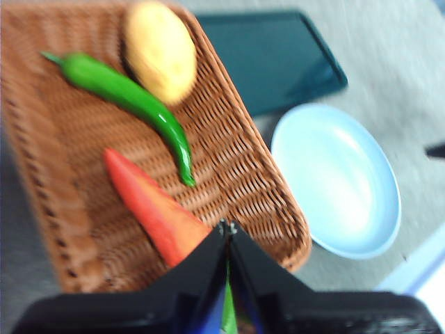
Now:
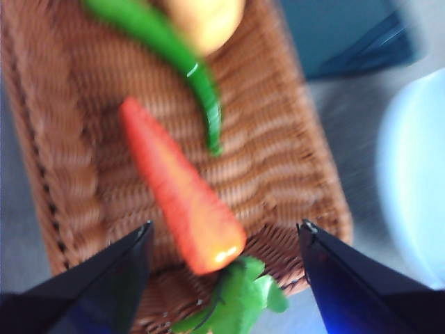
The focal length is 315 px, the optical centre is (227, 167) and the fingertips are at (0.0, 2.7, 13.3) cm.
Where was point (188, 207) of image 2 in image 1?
[173, 228]
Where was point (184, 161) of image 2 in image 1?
[164, 192]
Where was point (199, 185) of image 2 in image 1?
[179, 209]
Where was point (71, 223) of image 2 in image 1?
[77, 254]
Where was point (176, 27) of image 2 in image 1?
[145, 87]
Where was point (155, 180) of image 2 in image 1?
[142, 211]
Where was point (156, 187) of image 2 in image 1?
[142, 217]
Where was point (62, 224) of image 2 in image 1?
[70, 255]
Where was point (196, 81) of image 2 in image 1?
[166, 128]
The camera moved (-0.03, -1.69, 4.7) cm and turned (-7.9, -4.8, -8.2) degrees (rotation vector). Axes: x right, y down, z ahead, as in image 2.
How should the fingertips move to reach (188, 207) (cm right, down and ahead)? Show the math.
Match in image 1: (173, 228)
Lens distortion: small
With the camera's turn undone = (173, 228) rotated by (7.9, 4.8, 8.2) degrees = (196, 177)
Shift in y = 177 - 207 = -30 px
Pixels from centre = 177 - 167 = 10 px
Depth = (focal length × move down - pixels from centre × move ahead) / shift = (315 × (-1.69) - 10 × 4.7) / (-30) = (-532.35 - 47) / (-30) = -579.35 / (-30) = 19.3 cm
Right of the camera = (x - centre x) × depth / focal length = (188 - 227) × 19.3 / 315 = -2.4 cm
Down from the camera = (y - centre y) × depth / focal length = (207 - 167) × 19.3 / 315 = 2.5 cm
From the fingertips = (right, down, depth) - fingertips = (-2.4, 2.5, 19.3) - (0.0, 2.7, 13.3) = (-2.4, -0.2, 6.0) cm
Would closing now pinch that exact spot? no
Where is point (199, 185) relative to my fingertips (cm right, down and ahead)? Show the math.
Match in image 1: (179, 209)
Lens distortion: small
With the camera's turn undone = (179, 209) rotated by (7.9, 4.8, 8.2) degrees = (204, 160)
Shift in y = 160 - 185 = -25 px
Pixels from centre = 160 - 167 = -7 px
Depth = (focal length × move down - pixels from centre × move ahead) / shift = (315 × (-1.69) - (-7) × 4.7) / (-25) = (-532.35 - (-32.9)) / (-25) = -499.45 / (-25) = 20.0 cm
Right of the camera = (x - centre x) × depth / focal length = (199 - 227) × 20.0 / 315 = -1.8 cm
Down from the camera = (y - centre y) × depth / focal length = (185 - 167) × 20.0 / 315 = 1.1 cm
From the fingertips = (right, down, depth) - fingertips = (-1.8, 1.1, 20.0) - (0.0, 2.7, 13.3) = (-1.8, -1.6, 6.7) cm
Would closing now pinch that exact spot? no
